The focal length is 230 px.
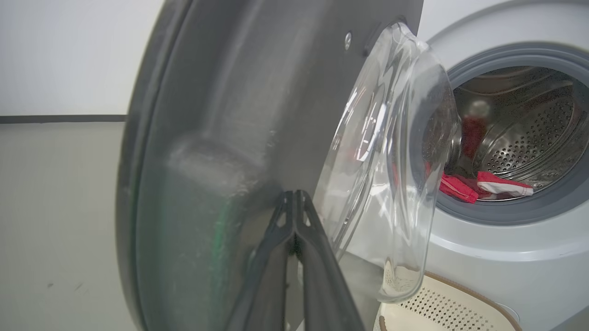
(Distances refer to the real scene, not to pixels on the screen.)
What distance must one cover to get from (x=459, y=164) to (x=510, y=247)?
0.370m

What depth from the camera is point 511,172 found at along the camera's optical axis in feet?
2.230

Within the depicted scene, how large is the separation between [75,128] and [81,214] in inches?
21.72

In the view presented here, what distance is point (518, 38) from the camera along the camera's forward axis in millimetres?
328

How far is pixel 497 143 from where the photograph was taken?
67.5 cm

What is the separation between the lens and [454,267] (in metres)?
0.528

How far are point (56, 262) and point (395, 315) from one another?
2.817 feet

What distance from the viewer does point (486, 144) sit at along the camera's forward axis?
0.694 meters

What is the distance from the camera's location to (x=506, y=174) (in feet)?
2.245

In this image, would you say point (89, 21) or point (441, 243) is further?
point (89, 21)

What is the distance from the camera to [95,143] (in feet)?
2.777

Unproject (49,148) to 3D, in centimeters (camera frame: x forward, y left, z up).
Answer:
(79.0, 92.1, 11.3)

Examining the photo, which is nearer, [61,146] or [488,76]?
[488,76]

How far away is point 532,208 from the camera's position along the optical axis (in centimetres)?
41.9

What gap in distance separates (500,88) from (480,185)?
33.7cm

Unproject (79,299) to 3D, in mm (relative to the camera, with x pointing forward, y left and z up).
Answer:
(451, 461, -259)

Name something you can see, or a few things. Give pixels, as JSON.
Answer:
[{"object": "door", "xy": [221, 114]}]

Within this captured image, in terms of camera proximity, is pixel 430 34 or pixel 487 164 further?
pixel 487 164
